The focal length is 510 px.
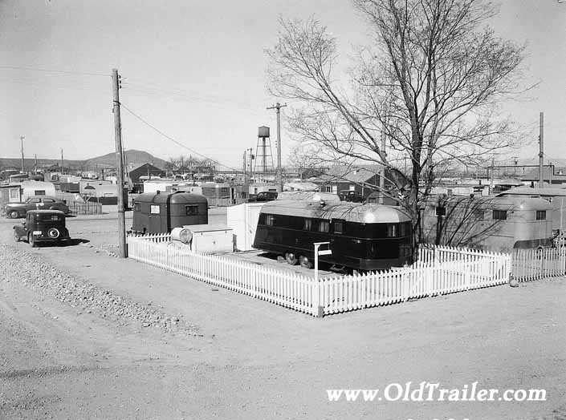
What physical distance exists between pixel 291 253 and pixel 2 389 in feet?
36.9

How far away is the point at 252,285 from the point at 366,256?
334 cm

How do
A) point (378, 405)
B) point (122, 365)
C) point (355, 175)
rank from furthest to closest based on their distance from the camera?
point (355, 175) > point (122, 365) > point (378, 405)

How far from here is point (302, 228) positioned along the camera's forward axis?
16.5 metres

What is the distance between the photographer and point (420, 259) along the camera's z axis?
56.5ft

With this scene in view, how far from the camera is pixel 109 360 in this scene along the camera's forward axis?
26.6 ft

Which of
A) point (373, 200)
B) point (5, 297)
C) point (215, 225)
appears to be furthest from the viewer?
point (373, 200)

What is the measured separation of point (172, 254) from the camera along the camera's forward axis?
650 inches

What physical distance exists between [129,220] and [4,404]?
29252 millimetres

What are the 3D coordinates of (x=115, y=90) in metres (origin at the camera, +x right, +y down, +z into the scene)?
(-6.03, -4.32, 18.48)

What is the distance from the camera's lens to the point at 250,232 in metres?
21.3

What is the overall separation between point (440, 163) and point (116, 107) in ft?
37.7

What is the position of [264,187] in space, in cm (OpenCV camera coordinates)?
(-183, -227, 5100)

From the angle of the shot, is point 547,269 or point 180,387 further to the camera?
point 547,269

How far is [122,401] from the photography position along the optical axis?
6547 mm

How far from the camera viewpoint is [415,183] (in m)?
17.2

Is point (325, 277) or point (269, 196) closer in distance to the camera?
point (325, 277)

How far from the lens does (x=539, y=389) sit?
280 inches

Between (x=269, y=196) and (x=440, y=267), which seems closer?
(x=440, y=267)

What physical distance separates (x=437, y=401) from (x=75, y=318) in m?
7.34

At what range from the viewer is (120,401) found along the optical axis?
6523 mm

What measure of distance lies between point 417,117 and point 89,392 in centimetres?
1342

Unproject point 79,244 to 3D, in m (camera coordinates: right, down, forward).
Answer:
(-9.30, 1.56, 23.44)
